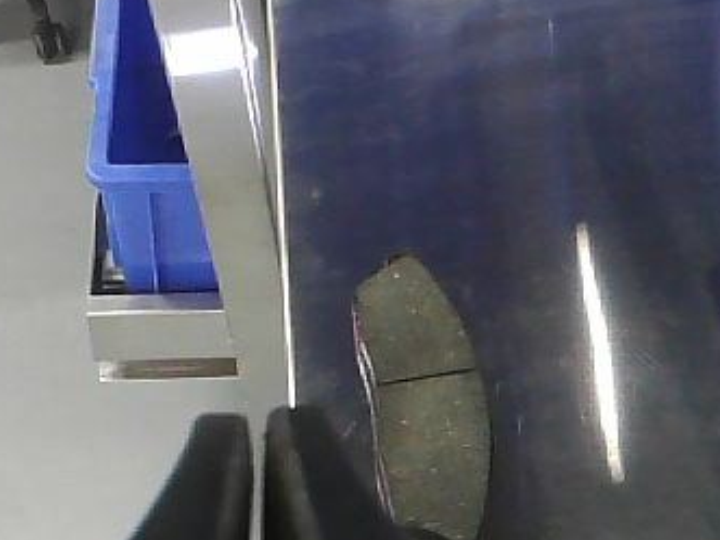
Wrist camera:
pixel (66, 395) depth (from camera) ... 51.2 in
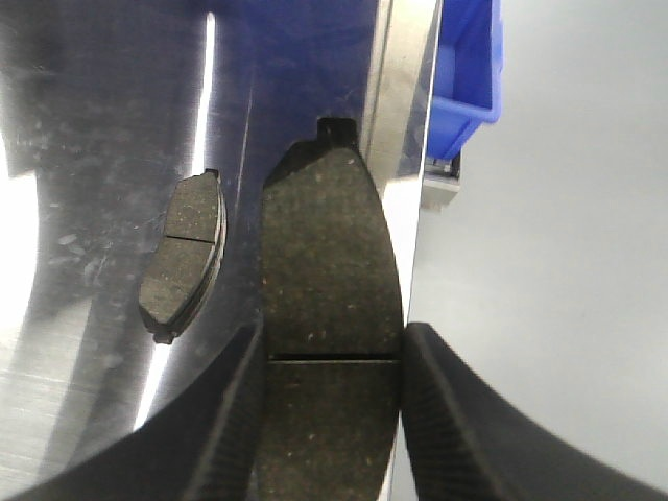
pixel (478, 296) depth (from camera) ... 50.3 in
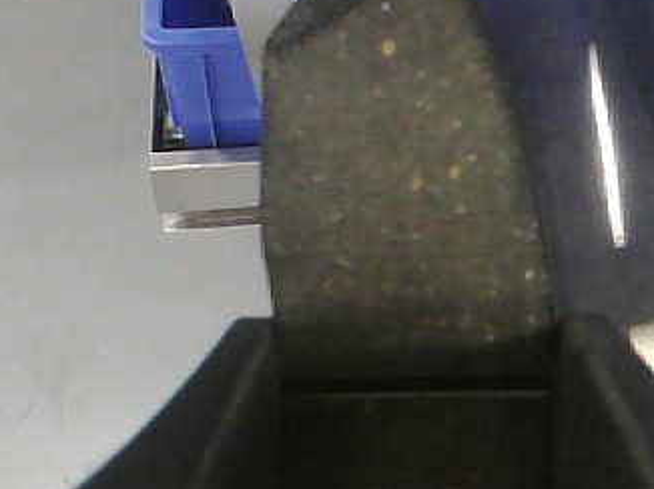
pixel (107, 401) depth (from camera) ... 49.6 in
